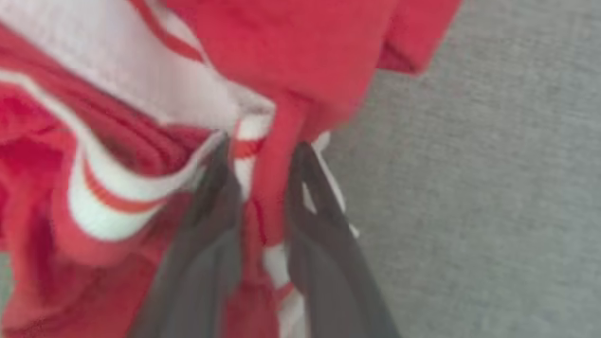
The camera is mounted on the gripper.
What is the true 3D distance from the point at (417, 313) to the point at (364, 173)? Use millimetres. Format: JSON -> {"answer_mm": 39}
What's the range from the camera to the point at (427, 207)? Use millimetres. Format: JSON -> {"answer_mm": 120}
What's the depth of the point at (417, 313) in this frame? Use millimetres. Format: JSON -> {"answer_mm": 123}
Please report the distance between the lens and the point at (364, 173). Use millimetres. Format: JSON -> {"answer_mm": 119}
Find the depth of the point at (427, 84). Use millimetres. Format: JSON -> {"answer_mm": 116}
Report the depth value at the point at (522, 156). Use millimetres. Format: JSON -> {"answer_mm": 118}
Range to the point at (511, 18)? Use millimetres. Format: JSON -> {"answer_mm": 114}
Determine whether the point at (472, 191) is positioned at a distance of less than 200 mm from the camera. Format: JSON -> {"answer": true}
